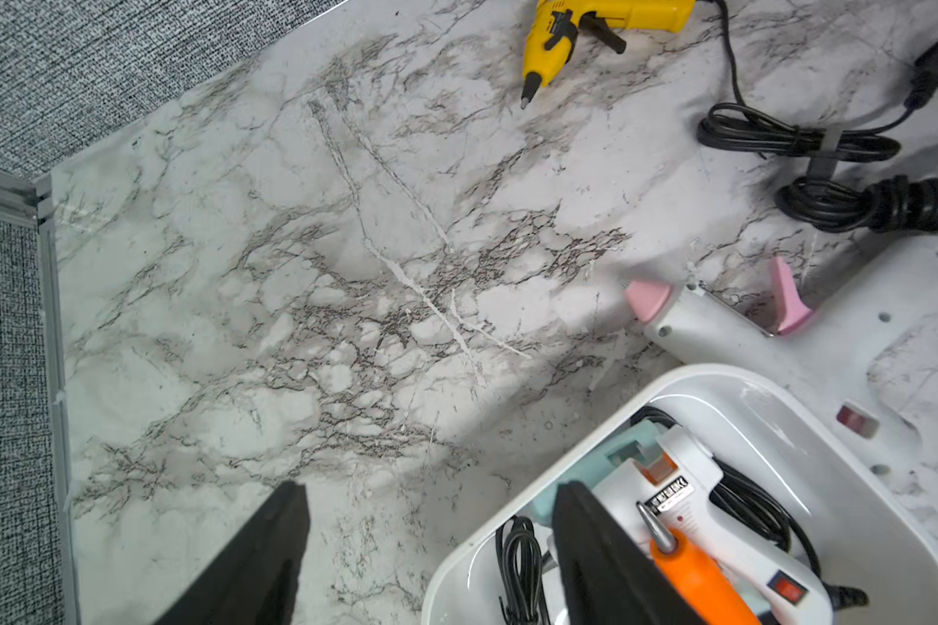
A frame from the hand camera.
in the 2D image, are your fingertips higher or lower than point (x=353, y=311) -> Lower.
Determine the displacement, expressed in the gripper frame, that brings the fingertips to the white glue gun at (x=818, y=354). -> 22.4 centimeters right, 5.3 centimeters down and 12.1 centimeters forward.
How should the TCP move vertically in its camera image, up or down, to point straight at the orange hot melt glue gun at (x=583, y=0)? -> Up.
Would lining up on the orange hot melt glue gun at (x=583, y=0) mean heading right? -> Yes.
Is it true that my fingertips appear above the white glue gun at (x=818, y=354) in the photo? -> No.
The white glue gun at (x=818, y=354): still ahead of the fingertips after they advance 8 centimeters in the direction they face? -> Yes.
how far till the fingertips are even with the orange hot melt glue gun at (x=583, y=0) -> 30.0 centimeters.
